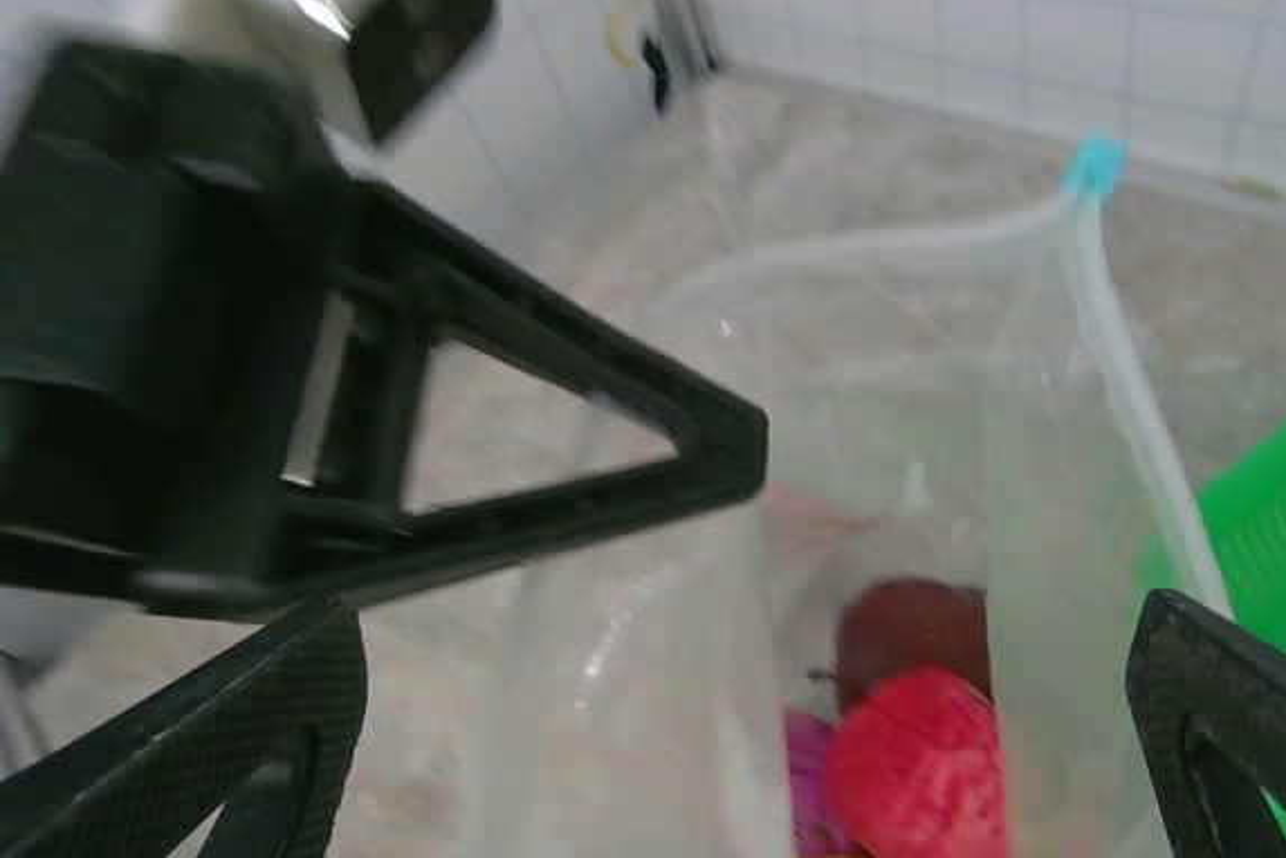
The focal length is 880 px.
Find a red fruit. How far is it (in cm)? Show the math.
Pixel: (914, 758)
Endpoints: (827, 762), (999, 762)
Span in pixels = 999 - 827 = 172 px
True span ≈ 6.0 cm
Depth = focal length × true span / span in pixels = 880 × 6.0 / 172 = 30.7 cm
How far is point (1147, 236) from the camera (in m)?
0.57
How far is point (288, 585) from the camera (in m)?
0.11
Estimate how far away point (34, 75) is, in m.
0.10
